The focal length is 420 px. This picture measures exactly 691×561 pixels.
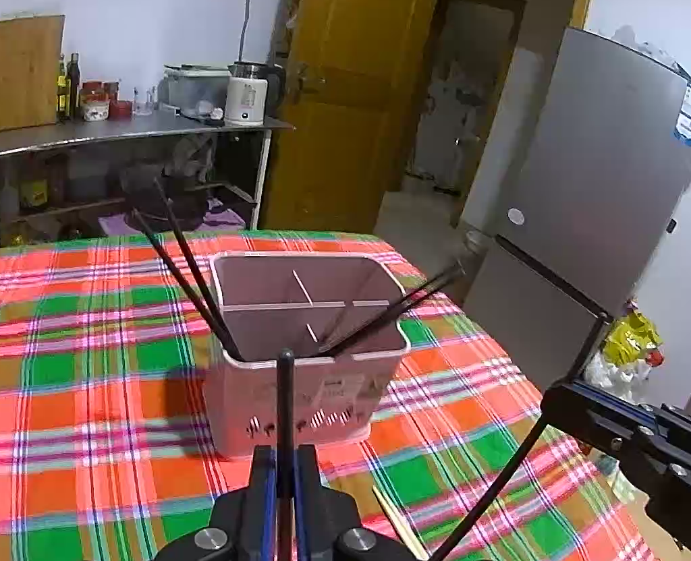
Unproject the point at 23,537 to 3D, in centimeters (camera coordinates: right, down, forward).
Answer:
(-22.5, 17.4, 18.3)

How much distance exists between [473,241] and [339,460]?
2.821m

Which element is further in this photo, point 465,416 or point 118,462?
point 465,416

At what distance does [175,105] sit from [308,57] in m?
0.561

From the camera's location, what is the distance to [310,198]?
6.350ft

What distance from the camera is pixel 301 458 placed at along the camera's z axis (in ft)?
0.340

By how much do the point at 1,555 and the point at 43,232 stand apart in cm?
153.5

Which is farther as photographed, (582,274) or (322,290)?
(582,274)

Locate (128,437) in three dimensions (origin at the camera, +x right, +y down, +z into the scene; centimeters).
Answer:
(-17.8, 12.6, 29.0)

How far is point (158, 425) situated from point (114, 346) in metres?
0.107

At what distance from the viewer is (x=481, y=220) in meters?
3.149

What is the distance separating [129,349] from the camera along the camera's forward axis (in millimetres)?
369

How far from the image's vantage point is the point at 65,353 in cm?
33.8

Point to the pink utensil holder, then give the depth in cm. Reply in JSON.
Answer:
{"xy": [313, 404], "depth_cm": 31.2}

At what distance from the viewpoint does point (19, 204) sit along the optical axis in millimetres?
1155

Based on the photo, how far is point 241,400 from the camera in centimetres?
28.1

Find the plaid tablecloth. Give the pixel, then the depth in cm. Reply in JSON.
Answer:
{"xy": [23, 418], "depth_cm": 26.3}

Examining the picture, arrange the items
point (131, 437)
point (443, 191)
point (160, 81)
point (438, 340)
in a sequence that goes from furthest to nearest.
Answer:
point (443, 191) → point (160, 81) → point (438, 340) → point (131, 437)

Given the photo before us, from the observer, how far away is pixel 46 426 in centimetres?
26.7
